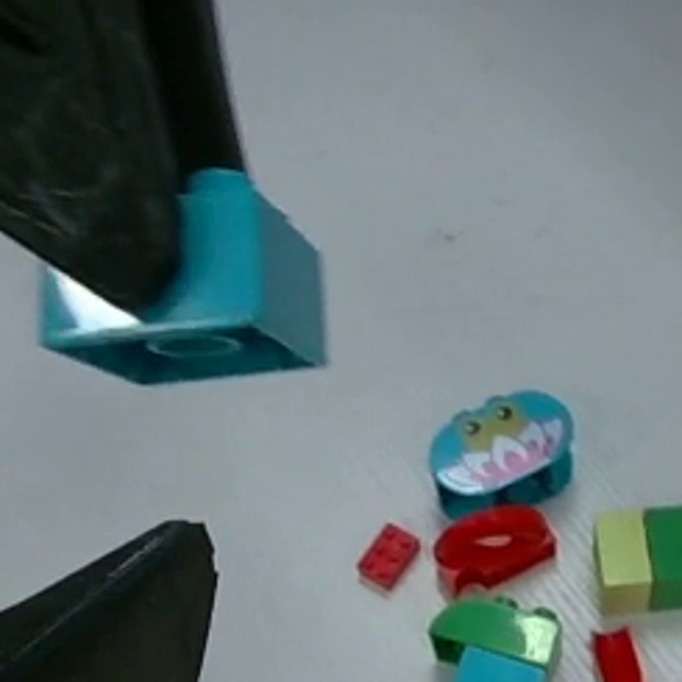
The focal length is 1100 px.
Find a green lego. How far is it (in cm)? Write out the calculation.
Location: (494, 624)
Endpoints: (433, 625), (557, 638)
Apparent span = sqrt((557 - 433)^2 + (638 - 625)^2) = 125 px
Physical span ≈ 4.7 cm
Distance from the camera = focal length * physical span / apparent span = 1100 * 4.7 / 125 = 41.4 cm
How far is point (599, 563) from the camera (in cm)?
42.6
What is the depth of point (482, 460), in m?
0.451
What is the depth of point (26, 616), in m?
0.109
